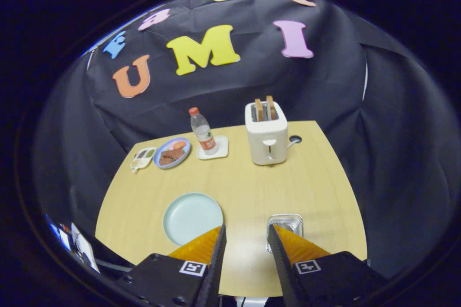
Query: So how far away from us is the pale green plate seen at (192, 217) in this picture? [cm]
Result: 39.8 cm.
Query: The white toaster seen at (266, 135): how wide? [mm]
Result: 115 mm.
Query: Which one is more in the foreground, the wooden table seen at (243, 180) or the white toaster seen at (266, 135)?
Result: The white toaster.
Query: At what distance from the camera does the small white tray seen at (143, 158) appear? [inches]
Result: 24.1 in.
